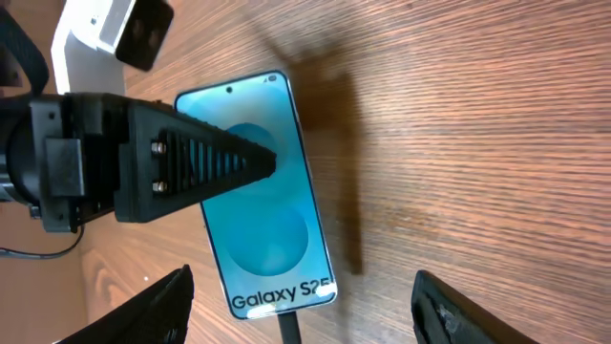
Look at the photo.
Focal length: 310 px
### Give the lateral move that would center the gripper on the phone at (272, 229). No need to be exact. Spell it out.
Two centimetres left.

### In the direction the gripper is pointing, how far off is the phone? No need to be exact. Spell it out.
Eight centimetres.

